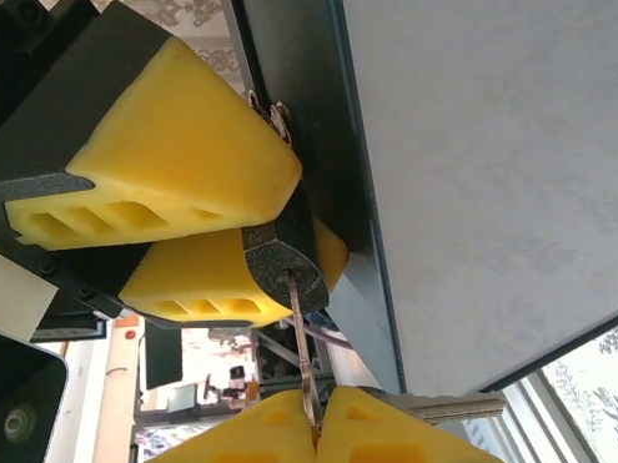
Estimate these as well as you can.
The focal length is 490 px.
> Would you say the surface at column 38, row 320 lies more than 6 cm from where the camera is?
yes
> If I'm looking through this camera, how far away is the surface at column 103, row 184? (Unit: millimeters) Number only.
87
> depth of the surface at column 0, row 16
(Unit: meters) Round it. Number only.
0.12
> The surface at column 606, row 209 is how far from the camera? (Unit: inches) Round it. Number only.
5
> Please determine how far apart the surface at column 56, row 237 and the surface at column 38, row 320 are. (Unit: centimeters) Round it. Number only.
5
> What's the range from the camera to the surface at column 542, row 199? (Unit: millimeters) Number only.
118
